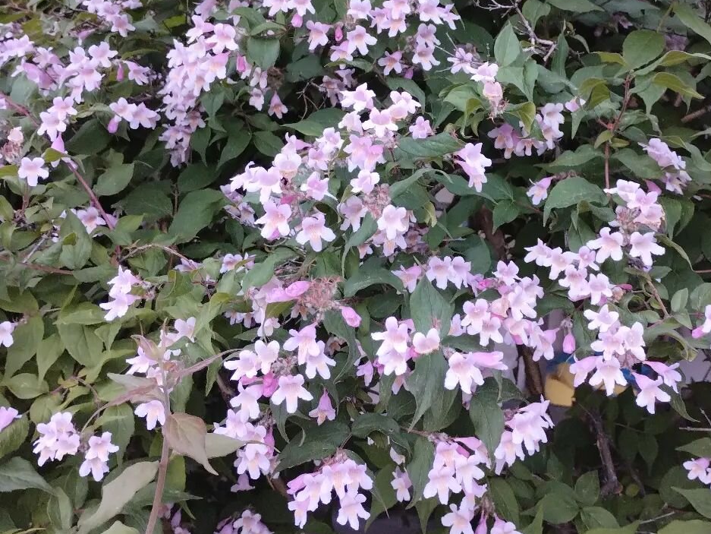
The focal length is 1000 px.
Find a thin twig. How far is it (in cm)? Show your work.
Location: (605, 456)
Endpoints: (594, 412), (614, 494)
Apparent size = √((614 - 594)² + (494 - 412)²) = 84 px
Physical size ≈ 7.9 cm
Depth = focal length × physical size / apparent size = 1000 × 7.9 / 84 = 94.0 cm
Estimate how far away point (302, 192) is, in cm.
72.7
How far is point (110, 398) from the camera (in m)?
0.784
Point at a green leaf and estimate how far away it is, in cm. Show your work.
Location: (118, 494)
Endpoints: (78, 531), (155, 460)
Apparent size = √((155 - 78)² + (531 - 460)²) = 105 px
Physical size ≈ 6.9 cm
Depth = focal length × physical size / apparent size = 1000 × 6.9 / 105 = 65.7 cm
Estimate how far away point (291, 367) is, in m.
0.729
